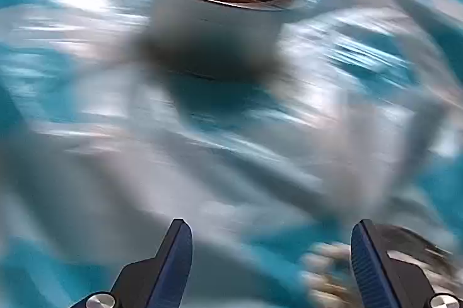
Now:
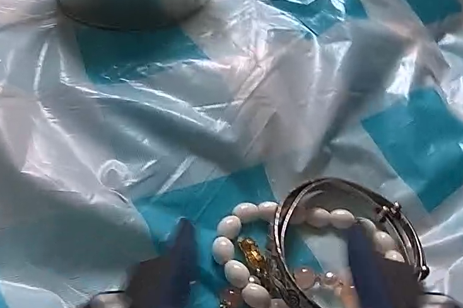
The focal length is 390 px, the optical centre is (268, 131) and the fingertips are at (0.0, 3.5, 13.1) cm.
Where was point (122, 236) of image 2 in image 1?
[234, 272]
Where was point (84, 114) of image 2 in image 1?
[193, 161]
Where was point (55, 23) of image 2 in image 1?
[147, 65]
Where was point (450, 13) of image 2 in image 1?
out of view
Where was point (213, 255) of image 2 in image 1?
[300, 286]
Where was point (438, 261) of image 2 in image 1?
out of view
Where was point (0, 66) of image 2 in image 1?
[105, 105]
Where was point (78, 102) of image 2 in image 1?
[186, 149]
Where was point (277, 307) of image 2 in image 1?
out of view
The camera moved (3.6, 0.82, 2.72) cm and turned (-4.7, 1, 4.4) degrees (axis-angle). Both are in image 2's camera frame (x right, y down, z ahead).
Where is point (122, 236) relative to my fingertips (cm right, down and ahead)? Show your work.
Same point in image 1: (234, 272)
Lens distortion: too large to triangulate
Depth ≈ 12.0 cm
Right of the camera ≈ -4.8 cm
Down from the camera ≈ 3.5 cm
From the fingertips = (right, down, depth) - fingertips = (-4.8, 3.5, 12.0) - (0.0, 3.5, 13.1) = (-4.8, 0.0, -1.1) cm
Between the fingers? maybe
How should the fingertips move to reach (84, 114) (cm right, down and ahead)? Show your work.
Same point in image 1: (193, 161)
Lens distortion: too large to triangulate
Depth ≈ 14.0 cm
Right of the camera ≈ -7.2 cm
Down from the camera ≈ -0.6 cm
From the fingertips = (right, down, depth) - fingertips = (-7.2, -0.6, 14.0) - (0.0, 3.5, 13.1) = (-7.2, -4.1, 0.9) cm
Between the fingers? no
